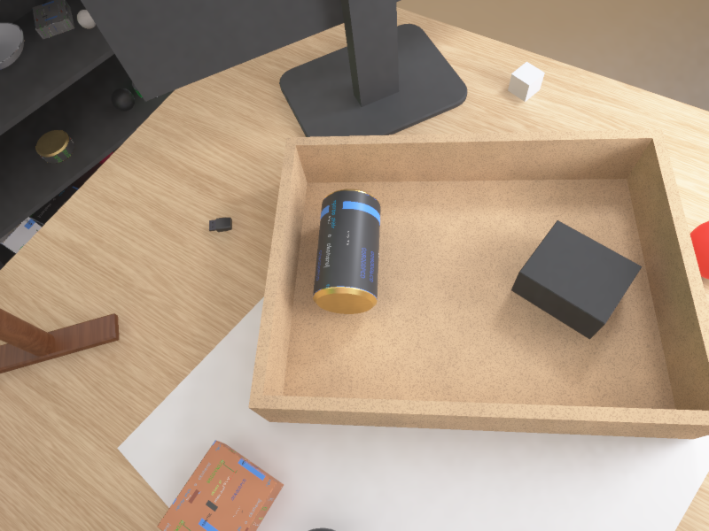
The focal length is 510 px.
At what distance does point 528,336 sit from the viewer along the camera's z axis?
0.527 metres

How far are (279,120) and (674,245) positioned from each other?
1.598 ft

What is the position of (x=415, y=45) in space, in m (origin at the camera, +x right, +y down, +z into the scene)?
(0.085, -0.307, 0.717)

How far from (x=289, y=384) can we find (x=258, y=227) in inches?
7.84

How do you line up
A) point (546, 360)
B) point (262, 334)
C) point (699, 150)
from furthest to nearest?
point (699, 150), point (546, 360), point (262, 334)

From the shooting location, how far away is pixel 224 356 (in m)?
0.553

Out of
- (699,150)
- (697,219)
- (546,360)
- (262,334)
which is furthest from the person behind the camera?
(699,150)

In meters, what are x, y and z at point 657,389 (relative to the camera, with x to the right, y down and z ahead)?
(0.289, 0.119, 0.492)

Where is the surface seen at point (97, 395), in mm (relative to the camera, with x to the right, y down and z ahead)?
(-274, 138, 549)

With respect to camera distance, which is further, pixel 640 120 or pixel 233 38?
pixel 640 120

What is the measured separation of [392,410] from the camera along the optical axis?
438mm

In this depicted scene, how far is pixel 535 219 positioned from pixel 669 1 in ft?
6.321

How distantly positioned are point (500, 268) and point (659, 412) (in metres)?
0.207

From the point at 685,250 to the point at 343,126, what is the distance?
0.407 meters

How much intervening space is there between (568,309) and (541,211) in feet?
0.448

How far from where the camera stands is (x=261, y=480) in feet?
1.525

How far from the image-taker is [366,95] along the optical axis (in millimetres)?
662

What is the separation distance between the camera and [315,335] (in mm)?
550

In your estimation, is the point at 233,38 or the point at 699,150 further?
the point at 699,150

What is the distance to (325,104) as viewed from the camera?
2.247ft

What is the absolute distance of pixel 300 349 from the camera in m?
0.545

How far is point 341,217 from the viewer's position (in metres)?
0.535

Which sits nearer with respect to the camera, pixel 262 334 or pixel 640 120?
pixel 262 334
